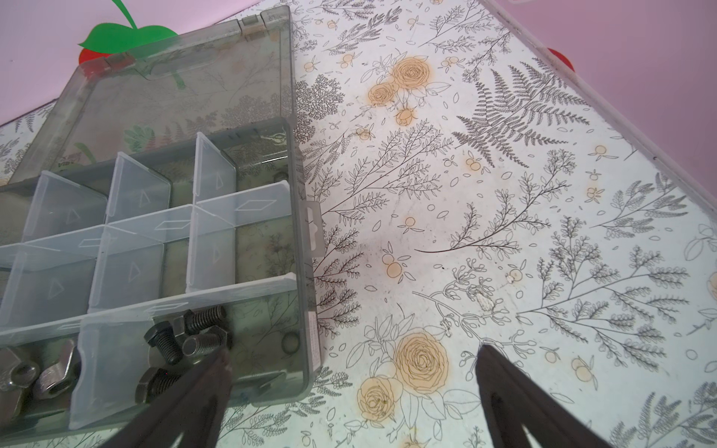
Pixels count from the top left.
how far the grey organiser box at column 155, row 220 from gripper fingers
19.9 cm
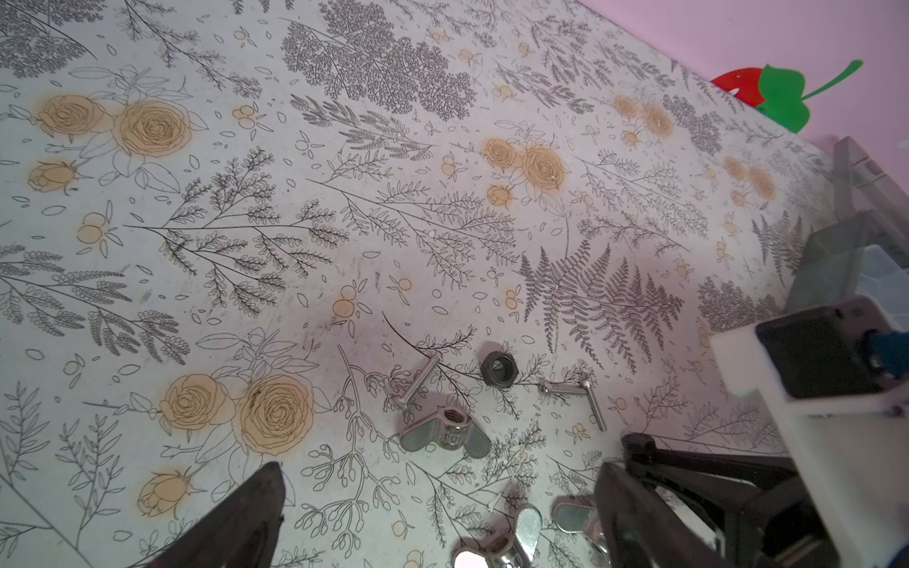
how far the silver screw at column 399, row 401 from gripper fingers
9.6 cm
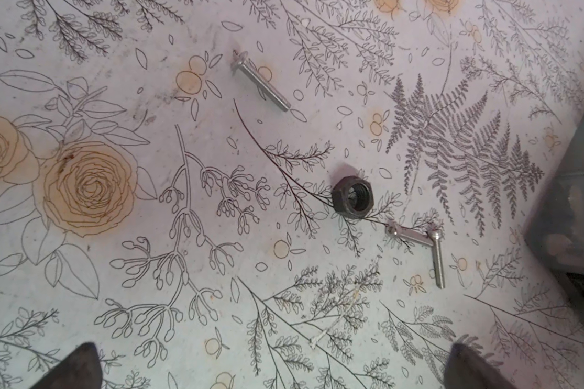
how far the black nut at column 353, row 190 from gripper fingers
12.2 cm
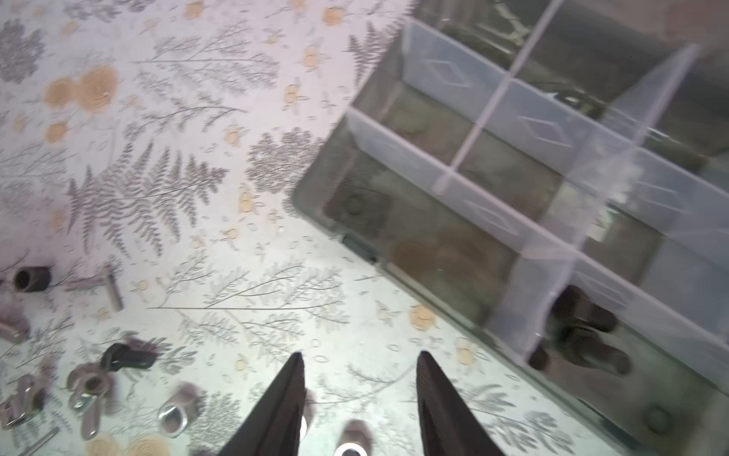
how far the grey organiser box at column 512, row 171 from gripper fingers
17.7 cm
